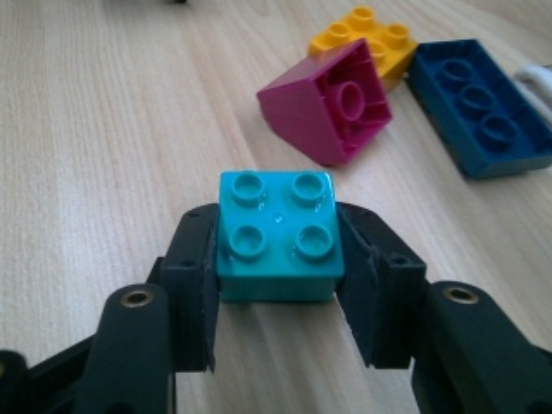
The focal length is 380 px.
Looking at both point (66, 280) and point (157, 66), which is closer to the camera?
point (66, 280)

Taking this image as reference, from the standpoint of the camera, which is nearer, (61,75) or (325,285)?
(325,285)

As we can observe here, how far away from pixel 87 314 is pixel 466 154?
0.447 ft

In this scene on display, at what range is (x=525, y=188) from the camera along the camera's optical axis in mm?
143

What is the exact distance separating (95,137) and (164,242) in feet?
0.174

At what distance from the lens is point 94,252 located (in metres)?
0.111

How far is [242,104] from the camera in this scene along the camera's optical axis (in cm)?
15.2

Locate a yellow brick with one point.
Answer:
(366, 37)

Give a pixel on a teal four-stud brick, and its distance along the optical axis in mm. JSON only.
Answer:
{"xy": [278, 235], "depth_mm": 85}

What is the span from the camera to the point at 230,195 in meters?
0.090

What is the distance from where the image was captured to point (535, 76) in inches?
6.44

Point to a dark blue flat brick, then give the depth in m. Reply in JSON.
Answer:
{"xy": [485, 109], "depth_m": 0.146}

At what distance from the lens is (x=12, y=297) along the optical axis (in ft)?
0.333

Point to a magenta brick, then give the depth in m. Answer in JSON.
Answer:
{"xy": [330, 100], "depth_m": 0.128}

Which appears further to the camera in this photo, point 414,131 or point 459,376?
point 414,131

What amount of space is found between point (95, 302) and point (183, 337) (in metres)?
0.050

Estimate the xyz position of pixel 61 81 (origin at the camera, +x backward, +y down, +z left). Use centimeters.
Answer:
(-14.8, -5.2, 8.9)

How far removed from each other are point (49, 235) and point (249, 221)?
0.071 metres

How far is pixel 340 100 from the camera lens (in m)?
0.135

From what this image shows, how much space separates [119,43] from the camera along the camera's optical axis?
16.4 cm

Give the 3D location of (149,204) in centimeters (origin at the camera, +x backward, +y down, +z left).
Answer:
(-12.3, -0.1, 4.3)
